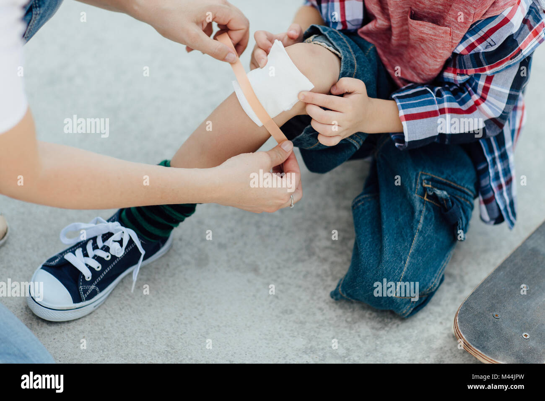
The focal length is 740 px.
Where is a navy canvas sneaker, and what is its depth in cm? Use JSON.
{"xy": [90, 268], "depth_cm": 92.5}
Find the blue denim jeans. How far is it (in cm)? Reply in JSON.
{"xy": [391, 196], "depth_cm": 95.7}
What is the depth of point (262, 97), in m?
0.836
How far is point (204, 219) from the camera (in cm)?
104.8
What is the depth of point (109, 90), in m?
1.168
